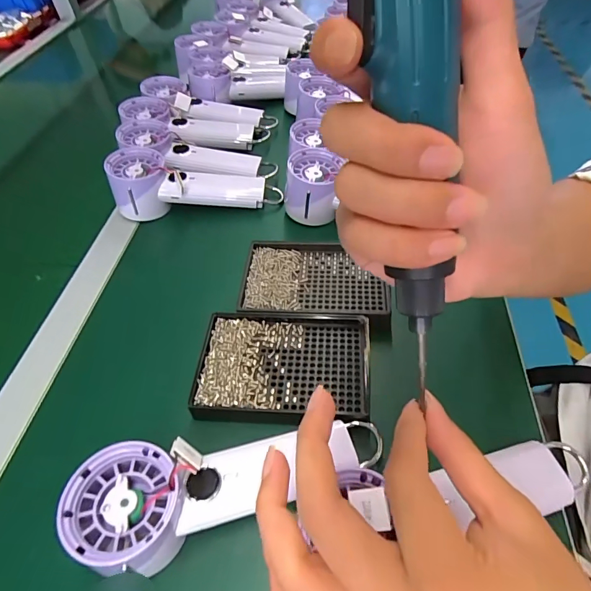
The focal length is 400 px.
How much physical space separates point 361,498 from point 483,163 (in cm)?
18.4

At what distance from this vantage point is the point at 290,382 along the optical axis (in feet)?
1.067

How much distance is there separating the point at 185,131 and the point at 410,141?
18.45 inches

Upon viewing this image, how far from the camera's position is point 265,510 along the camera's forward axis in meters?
0.174

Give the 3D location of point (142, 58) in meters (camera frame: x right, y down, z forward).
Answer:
(-0.599, -0.933, 1.572)

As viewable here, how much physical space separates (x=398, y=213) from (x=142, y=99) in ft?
1.714

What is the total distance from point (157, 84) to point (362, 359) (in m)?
0.512

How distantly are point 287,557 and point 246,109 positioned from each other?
561mm

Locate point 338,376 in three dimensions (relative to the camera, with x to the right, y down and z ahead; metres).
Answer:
(0.035, 0.065, 0.326)

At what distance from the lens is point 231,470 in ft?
0.866

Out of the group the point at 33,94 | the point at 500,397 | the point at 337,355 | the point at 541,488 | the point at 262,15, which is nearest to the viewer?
the point at 541,488

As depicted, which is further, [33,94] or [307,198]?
[33,94]

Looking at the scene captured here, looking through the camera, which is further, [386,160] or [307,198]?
[307,198]

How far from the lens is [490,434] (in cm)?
39.3

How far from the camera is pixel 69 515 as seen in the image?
23.1 centimetres

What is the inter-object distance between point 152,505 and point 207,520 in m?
0.034

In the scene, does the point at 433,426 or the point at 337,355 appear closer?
the point at 433,426

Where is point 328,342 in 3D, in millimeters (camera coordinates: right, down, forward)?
(29, 40, 347)

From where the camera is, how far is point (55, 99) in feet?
3.584

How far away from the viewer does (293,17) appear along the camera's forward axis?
784 mm

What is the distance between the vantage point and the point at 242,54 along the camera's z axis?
66.3 centimetres

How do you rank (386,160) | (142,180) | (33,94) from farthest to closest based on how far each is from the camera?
(33,94)
(142,180)
(386,160)

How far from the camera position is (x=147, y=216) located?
0.474 metres
